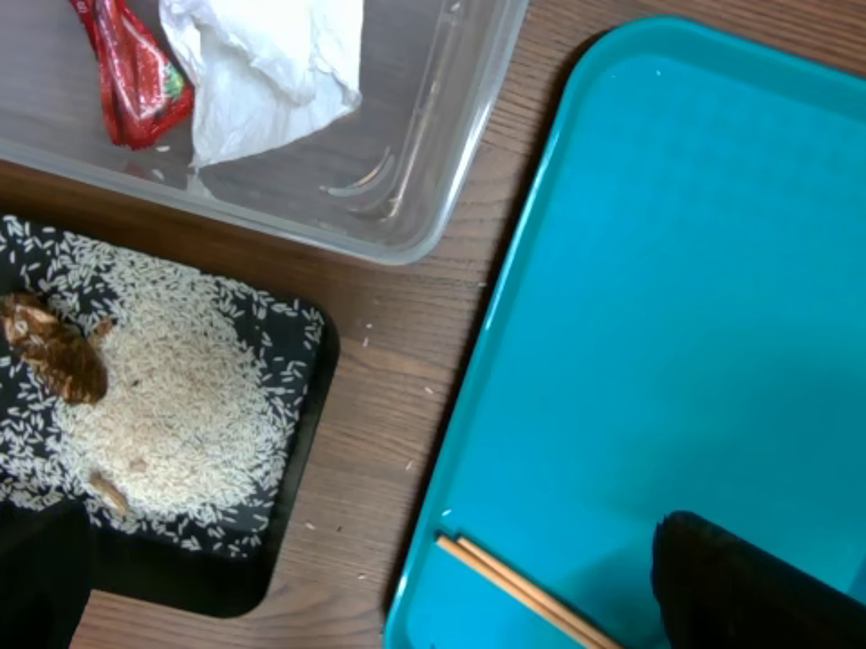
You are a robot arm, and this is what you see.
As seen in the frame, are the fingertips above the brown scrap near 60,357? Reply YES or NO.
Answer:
NO.
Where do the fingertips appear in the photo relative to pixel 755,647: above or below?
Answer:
In the photo, the fingertips are above pixel 755,647.
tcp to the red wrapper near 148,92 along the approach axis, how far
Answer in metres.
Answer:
Looks like 0.226 m.
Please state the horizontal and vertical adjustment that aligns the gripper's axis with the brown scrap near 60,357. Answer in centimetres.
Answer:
Go 16.5 cm to the left and 7.6 cm down.
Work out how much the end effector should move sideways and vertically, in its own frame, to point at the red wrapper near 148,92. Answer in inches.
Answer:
The alignment correction needed for the red wrapper near 148,92 in the gripper frame is 4.3 in to the left and 2.0 in up.
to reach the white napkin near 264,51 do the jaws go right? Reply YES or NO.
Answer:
NO
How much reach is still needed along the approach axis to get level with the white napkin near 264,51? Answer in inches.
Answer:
Roughly 8.7 in.
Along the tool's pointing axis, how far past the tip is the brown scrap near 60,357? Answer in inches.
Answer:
7.7 in along the approach axis.
